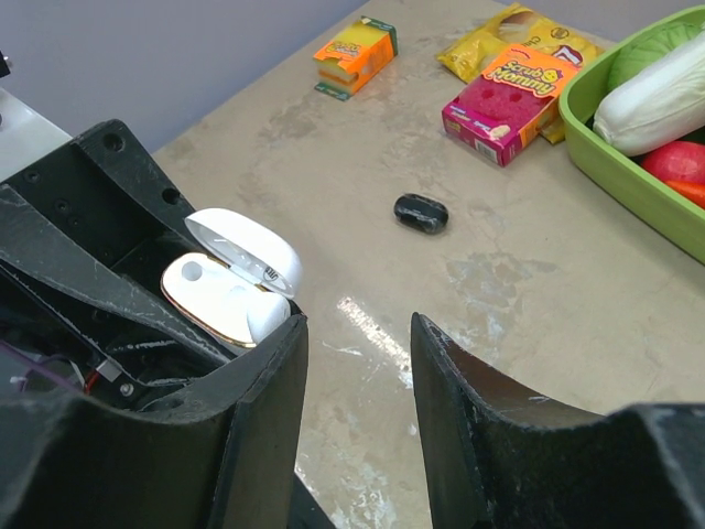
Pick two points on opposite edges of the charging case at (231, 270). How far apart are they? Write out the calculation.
True span ≈ 4.1 cm
Edges: (199, 324), (259, 225)
Span in pixels = √((259 - 199)² + (324 - 225)²) = 116 px
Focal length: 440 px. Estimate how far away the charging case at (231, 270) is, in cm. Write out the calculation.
Depth = focal length · true span / span in pixels = 440 · 4.1 / 116 = 15.6 cm
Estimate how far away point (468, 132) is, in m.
0.541
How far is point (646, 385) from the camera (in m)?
0.388
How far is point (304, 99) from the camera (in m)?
0.685
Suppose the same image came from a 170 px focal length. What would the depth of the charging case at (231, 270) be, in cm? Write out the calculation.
Depth = focal length · true span / span in pixels = 170 · 4.1 / 116 = 6.0 cm
